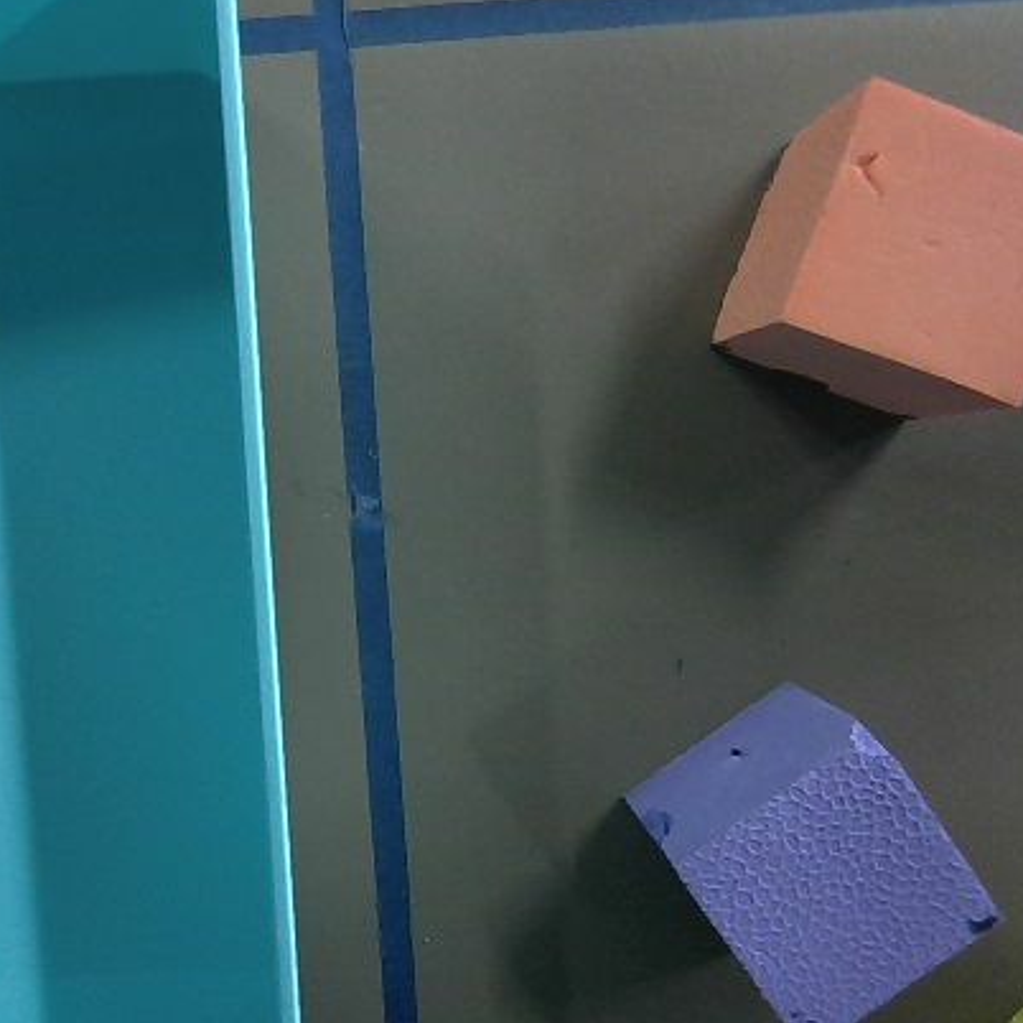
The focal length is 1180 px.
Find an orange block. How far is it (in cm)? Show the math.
Position in the image: (919, 230)
Edges: (856, 398), (968, 114)
Span in pixels = √((968 − 856)² + (398 − 114)²) = 305 px
Actual span ≈ 7.5 cm
Depth = focal length × actual span ÷ span in pixels = 1180 × 7.5 ÷ 305 = 29.0 cm
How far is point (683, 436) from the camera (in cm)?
34.2
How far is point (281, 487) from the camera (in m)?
0.344
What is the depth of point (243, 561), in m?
0.346
